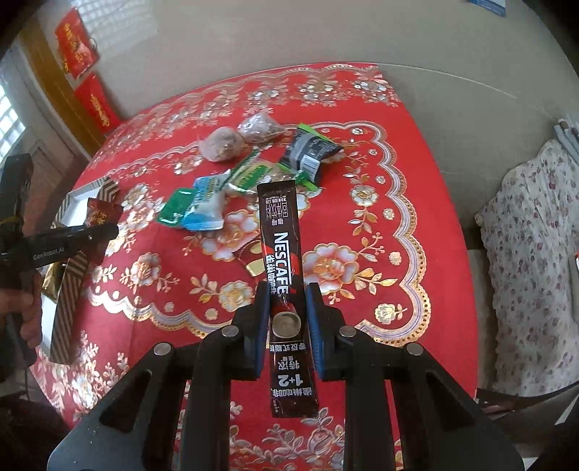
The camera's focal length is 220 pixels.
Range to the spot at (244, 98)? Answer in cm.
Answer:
Around 37.8 centimeters
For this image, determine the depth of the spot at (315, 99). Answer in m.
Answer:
Around 0.324 meters
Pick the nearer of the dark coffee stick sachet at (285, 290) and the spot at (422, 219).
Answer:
The dark coffee stick sachet at (285, 290)
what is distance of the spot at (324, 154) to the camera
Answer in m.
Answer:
Around 0.213 meters
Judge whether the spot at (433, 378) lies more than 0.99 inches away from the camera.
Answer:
Yes
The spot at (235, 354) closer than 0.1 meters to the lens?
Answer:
Yes
